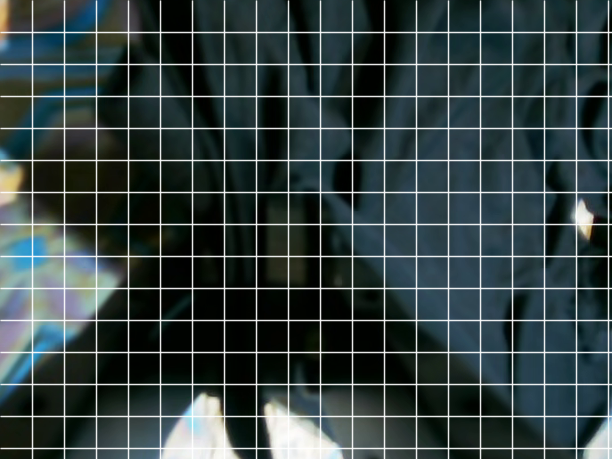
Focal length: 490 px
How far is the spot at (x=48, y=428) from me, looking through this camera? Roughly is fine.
58 millimeters
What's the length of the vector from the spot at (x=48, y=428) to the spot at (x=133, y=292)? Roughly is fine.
32 millimeters
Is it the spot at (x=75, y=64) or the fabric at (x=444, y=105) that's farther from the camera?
the fabric at (x=444, y=105)
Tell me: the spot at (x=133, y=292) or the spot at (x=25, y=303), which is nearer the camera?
the spot at (x=133, y=292)
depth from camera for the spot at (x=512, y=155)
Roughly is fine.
247 millimeters
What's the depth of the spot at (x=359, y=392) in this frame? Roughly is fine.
86 millimeters
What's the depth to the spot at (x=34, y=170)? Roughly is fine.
112 millimeters
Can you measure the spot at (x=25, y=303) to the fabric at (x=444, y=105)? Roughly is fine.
169 millimeters
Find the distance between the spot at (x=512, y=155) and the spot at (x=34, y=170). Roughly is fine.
214 millimeters
